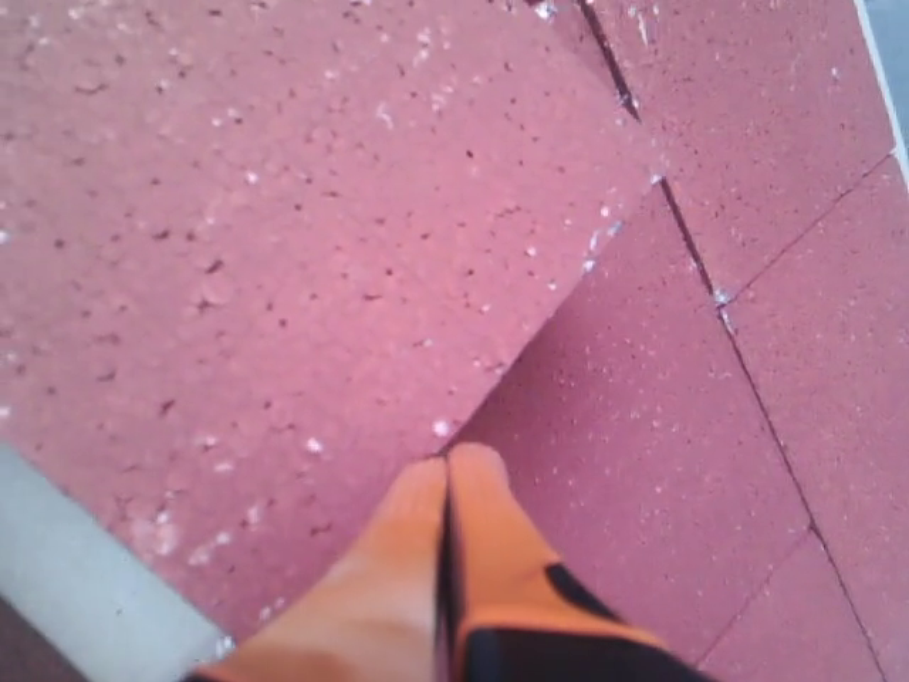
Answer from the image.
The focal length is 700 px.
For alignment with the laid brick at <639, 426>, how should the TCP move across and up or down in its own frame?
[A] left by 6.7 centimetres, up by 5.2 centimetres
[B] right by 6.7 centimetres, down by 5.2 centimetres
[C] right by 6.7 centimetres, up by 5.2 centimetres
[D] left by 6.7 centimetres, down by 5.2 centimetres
[B]

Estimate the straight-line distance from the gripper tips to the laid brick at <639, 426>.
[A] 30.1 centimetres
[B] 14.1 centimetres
[B]

